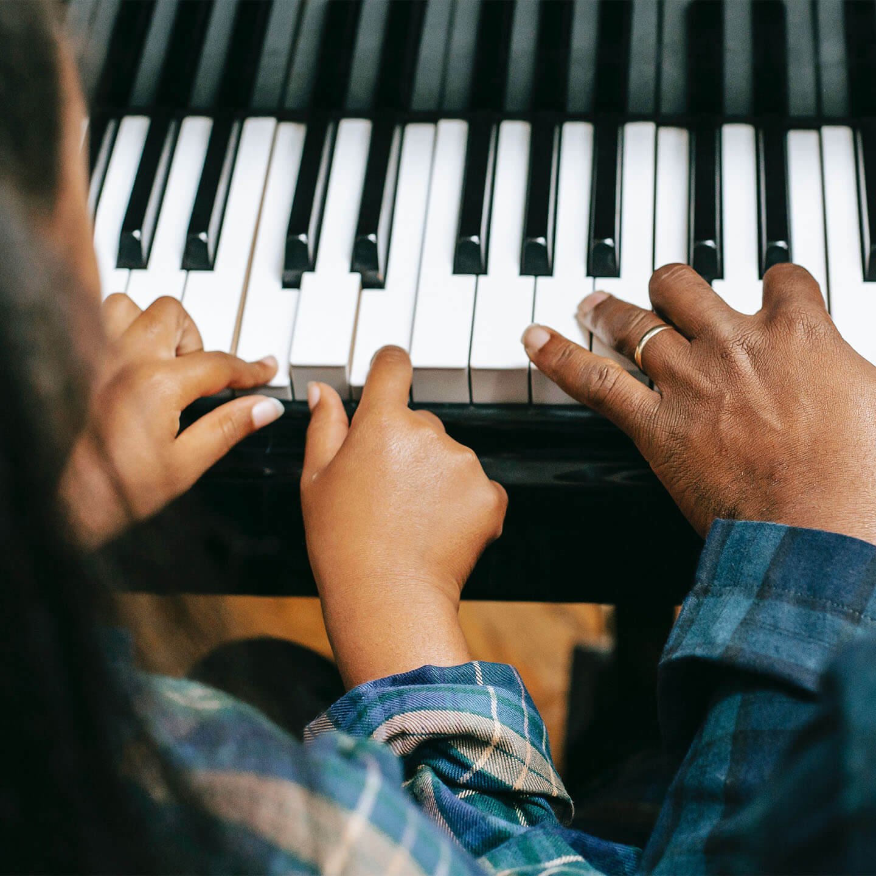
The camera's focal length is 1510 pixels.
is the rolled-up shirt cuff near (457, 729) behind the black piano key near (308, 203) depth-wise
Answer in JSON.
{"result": false}

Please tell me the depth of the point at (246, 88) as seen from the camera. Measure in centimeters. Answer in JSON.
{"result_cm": 67.0}

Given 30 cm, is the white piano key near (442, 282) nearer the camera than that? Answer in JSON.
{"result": false}

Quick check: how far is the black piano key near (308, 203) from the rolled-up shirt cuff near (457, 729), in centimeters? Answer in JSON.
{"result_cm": 24.2}

